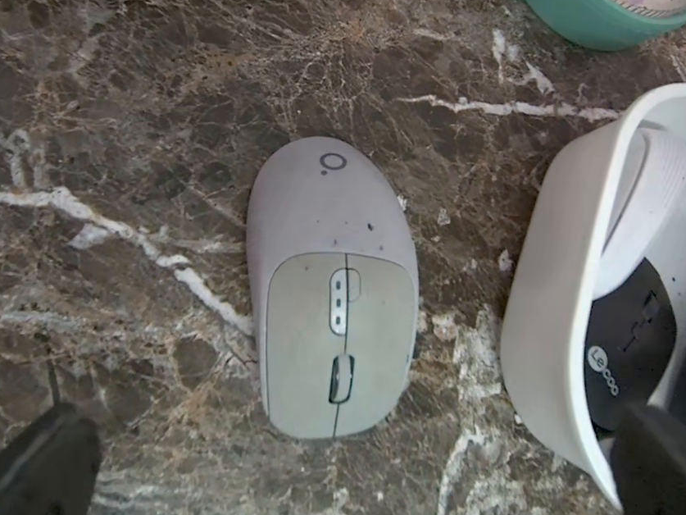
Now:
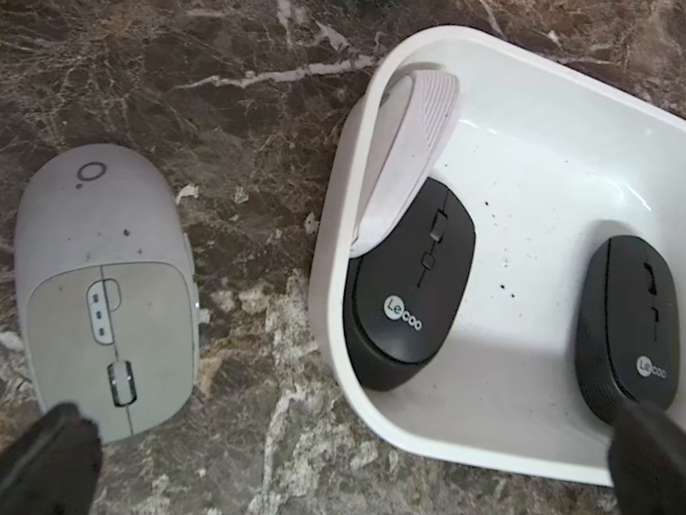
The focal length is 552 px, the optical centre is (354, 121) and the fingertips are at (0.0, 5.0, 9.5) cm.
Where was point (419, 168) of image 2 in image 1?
[655, 226]
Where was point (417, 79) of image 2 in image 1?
[651, 136]
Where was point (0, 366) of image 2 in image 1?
[215, 335]
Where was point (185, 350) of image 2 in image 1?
[401, 359]
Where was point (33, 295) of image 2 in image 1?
[277, 269]
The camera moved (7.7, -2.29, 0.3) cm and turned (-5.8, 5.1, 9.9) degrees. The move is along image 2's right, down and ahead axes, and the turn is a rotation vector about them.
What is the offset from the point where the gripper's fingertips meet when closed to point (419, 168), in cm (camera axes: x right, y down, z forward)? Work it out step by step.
Match in image 1: (655, 226)
Lens distortion: small
With the camera's turn undone = (655, 226) rotated by (5.8, -5.1, -9.9) degrees = (600, 120)
Parallax in x = 600 - 419 = 181 px
Pixels from centre = 600 - 354 = 246 px
Depth = (focal length * move right - pixels from centre * move ahead) / parallax = (552 * 7.7 - 246 * 0.3) / 181 = (4250.4 - 73.8) / 181 = 4176.6 / 181 = 23.1 cm
Right of the camera = (x - centre x) * depth / focal length = (419 - 354) * 23.1 / 552 = 2.7 cm
Down from the camera = (y - centre y) * depth / focal length = (168 - 121) * 23.1 / 552 = 2.0 cm
From the fingertips = (right, down, depth) - fingertips = (2.7, 2.0, 23.1) - (0.0, 5.0, 9.5) = (2.7, -3.0, 13.6) cm
Is that point where the fingertips would close? no
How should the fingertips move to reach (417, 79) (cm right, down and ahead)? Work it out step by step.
Match in image 1: (651, 136)
Lens distortion: small
With the camera's turn undone = (651, 136) rotated by (5.8, -5.1, -9.9) degrees = (586, 35)
Parallax in x = 586 - 417 = 169 px
Pixels from centre = 586 - 354 = 232 px
Depth = (focal length * move right - pixels from centre * move ahead) / parallax = (552 * 7.7 - 232 * 0.3) / 169 = (4250.4 - 69.6) / 169 = 4180.8 / 169 = 24.7 cm
Right of the camera ~ 2.8 cm
Down from the camera ~ -1.7 cm
From the fingertips = (right, down, depth) - fingertips = (2.8, -1.7, 24.7) - (0.0, 5.0, 9.5) = (2.8, -6.7, 15.2) cm
Is that point where the fingertips would close? no
